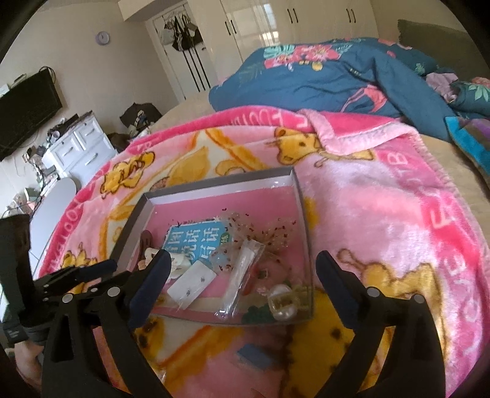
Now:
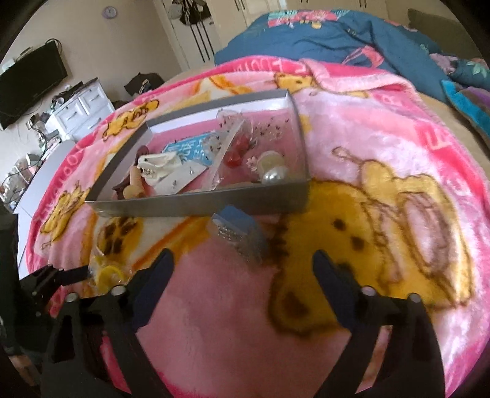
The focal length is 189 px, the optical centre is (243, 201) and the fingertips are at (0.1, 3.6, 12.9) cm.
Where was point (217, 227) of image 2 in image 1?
[238, 358]
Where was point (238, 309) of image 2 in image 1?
out of view
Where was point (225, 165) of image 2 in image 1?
[239, 295]
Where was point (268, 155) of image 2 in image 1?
[278, 293]
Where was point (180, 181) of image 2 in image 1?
[192, 290]
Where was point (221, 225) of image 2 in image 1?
[241, 359]
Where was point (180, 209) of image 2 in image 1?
[198, 323]
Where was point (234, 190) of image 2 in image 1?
[250, 326]
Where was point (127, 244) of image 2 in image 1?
[152, 342]
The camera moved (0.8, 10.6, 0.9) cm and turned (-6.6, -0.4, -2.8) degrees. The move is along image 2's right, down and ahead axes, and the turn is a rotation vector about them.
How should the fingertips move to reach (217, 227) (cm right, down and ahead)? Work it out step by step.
Match in image 1: (238, 358)
Lens distortion: too large to triangulate
Estimated depth: about 13.1 cm
Right of the camera = (x - centre x) * depth / focal length = (217 - 243) * 13.1 / 189 = -1.8 cm
Down from the camera = (y - centre y) * depth / focal length = (227 - 201) * 13.1 / 189 = 1.8 cm
Offset = (right, down, depth) - fingertips = (-1.8, 1.8, 13.1) - (0.1, 3.6, 12.9) = (-1.9, -1.8, 0.2) cm
Between the fingers? maybe
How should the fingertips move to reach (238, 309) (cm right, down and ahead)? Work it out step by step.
Match in image 1: out of view, so can't triangulate
Estimated depth: about 12.0 cm
Right of the camera: about -0.4 cm
Down from the camera: about 7.8 cm
Offset = (right, down, depth) - fingertips = (-0.4, 7.8, 12.0) - (0.1, 3.6, 12.9) = (-0.5, 4.2, -0.9) cm
Between the fingers? no
